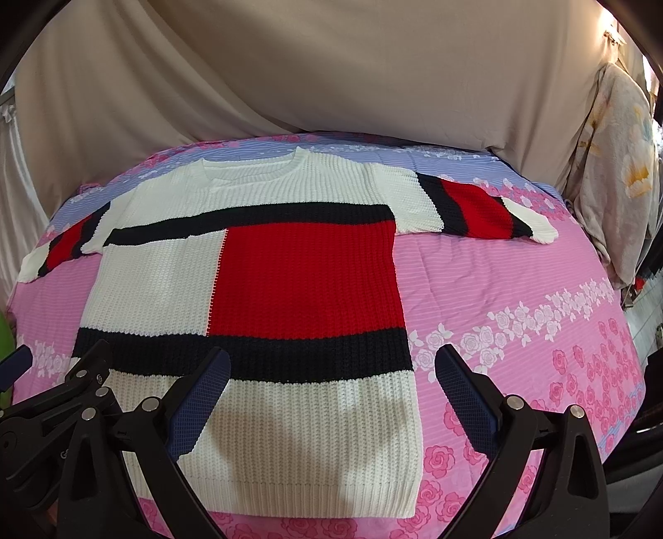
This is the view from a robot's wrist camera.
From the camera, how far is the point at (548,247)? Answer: About 15.7 inches from the camera.
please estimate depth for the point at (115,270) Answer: About 11.0 inches.
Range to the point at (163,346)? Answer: Its depth is about 8.9 inches.
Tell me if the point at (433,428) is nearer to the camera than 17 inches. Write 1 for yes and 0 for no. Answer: 1
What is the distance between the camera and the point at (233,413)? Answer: Approximately 7.4 inches.
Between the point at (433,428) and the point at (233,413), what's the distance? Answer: About 7.8 inches apart.
